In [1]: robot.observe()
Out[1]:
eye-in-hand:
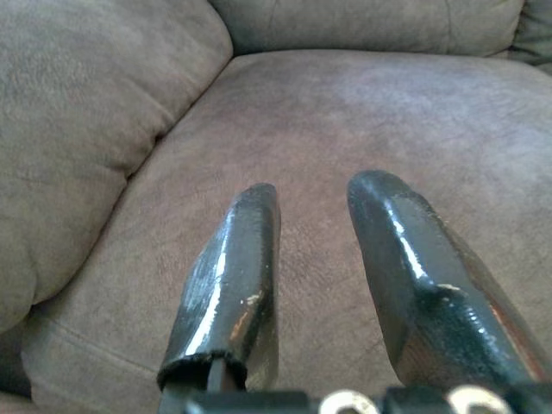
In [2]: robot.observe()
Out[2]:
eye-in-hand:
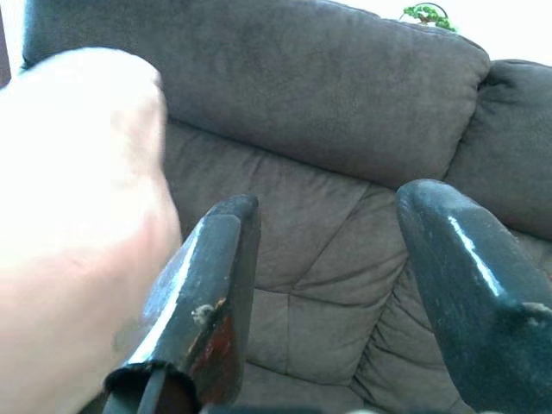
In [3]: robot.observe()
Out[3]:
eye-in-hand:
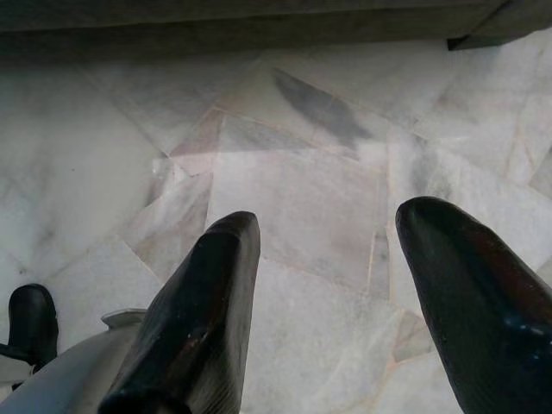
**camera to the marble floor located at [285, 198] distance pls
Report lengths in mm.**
I'd estimate 652 mm.

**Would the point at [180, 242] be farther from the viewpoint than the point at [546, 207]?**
No.

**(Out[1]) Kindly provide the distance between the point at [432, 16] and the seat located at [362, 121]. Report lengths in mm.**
Somewhere around 301 mm.

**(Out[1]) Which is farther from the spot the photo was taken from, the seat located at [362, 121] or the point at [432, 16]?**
the point at [432, 16]

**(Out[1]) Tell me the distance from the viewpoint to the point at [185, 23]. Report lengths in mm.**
Estimated at 433 mm.

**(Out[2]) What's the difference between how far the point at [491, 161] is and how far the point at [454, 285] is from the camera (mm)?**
Estimated 376 mm.

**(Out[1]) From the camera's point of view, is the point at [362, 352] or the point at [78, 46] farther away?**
The point at [78, 46], by depth.

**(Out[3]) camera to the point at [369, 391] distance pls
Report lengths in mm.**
Depth: 637 mm.

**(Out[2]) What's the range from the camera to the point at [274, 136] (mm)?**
464 mm from the camera.

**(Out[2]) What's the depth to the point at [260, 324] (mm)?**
About 495 mm from the camera.

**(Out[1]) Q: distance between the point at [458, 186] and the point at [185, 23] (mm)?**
I get 371 mm.

